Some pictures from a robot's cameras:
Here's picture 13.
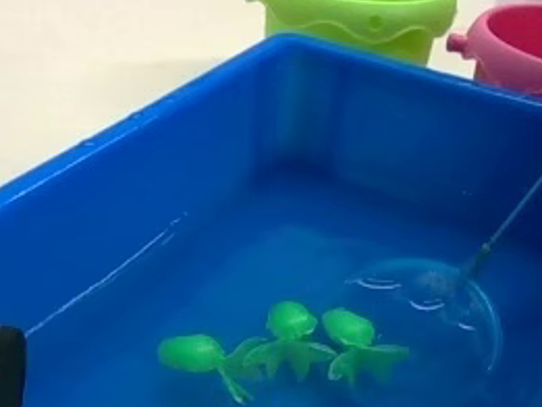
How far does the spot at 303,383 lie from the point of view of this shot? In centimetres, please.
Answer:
I'd estimate 29.0 cm.
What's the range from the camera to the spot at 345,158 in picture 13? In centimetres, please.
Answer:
I'd estimate 42.1 cm.
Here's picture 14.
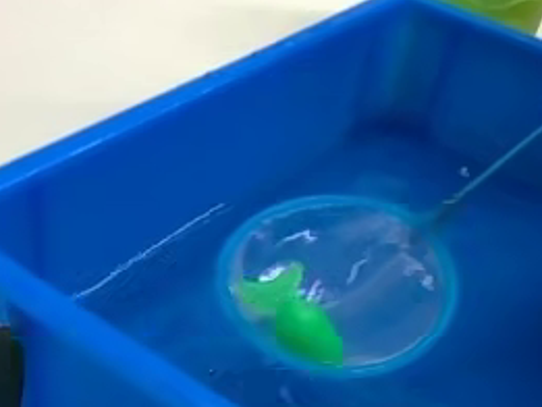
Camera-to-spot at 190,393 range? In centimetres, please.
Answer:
I'd say 16.5 cm.
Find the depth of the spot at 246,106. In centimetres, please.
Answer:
I'd say 32.1 cm.
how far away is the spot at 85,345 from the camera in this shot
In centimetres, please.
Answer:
Approximately 17.4 cm.
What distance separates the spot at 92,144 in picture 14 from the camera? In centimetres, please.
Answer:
Somewhere near 26.0 cm.
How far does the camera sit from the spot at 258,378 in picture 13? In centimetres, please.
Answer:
Depth: 29.1 cm.
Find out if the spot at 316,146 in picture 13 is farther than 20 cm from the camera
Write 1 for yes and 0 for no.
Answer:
1
